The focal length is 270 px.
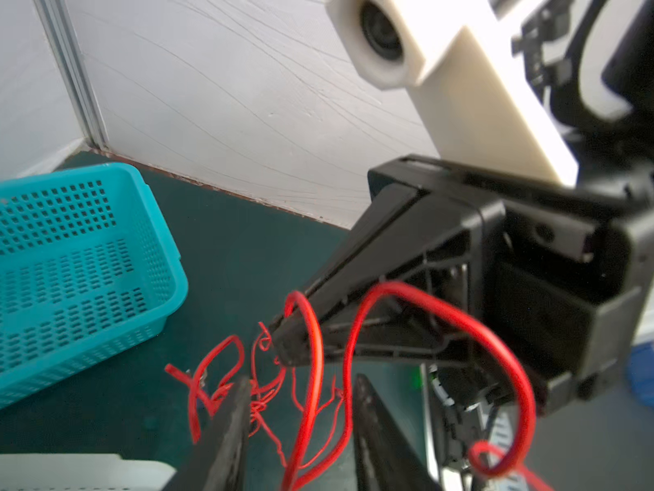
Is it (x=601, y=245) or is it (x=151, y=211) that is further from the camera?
(x=151, y=211)

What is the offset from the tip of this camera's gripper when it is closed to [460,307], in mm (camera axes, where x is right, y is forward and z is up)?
(59, 13, 26)

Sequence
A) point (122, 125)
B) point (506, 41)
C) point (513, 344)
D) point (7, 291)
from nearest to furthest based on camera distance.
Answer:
point (506, 41)
point (513, 344)
point (7, 291)
point (122, 125)

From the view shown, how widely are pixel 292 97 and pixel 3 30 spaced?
0.450 meters

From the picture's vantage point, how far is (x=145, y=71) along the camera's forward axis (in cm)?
47.3

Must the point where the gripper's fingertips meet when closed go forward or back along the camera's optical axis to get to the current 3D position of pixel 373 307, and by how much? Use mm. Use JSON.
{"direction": "forward", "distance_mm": 21}

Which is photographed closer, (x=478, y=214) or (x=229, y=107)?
(x=478, y=214)

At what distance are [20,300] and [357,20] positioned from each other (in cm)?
50.1

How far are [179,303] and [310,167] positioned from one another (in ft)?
1.225

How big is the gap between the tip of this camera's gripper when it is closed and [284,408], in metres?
0.298

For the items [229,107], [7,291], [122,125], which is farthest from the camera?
[122,125]

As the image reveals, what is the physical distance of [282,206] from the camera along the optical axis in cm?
64.6

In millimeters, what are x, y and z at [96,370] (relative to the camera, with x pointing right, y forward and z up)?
(-282, 312, -143)

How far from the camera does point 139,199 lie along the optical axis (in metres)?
0.367

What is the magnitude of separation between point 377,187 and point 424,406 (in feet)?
1.221

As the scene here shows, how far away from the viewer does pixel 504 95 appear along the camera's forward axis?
8.6cm

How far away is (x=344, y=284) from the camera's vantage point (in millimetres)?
110

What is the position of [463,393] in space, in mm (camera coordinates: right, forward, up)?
(183, 400, -187)

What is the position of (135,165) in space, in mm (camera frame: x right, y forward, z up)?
(-405, 539, 159)

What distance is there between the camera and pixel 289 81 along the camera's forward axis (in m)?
0.459

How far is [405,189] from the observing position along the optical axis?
12.2 centimetres

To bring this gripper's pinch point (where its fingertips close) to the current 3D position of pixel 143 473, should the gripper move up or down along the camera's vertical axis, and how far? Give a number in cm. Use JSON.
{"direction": "down", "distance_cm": 11.6}

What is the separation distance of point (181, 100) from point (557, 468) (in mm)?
811

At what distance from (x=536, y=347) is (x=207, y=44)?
0.553 metres

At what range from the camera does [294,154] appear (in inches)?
21.68

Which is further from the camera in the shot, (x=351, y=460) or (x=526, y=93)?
(x=351, y=460)

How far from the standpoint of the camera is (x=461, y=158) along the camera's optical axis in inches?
4.66
